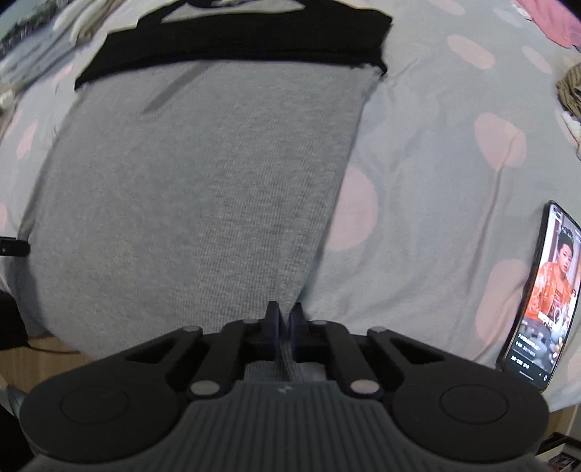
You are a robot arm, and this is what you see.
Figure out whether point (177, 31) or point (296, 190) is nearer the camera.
Point (296, 190)
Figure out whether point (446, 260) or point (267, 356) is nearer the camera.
Point (267, 356)
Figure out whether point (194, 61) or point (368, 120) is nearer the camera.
Point (368, 120)
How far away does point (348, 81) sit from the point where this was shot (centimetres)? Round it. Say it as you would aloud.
Twenty centimetres
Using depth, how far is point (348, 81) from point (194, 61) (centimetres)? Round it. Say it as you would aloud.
Sixteen centimetres
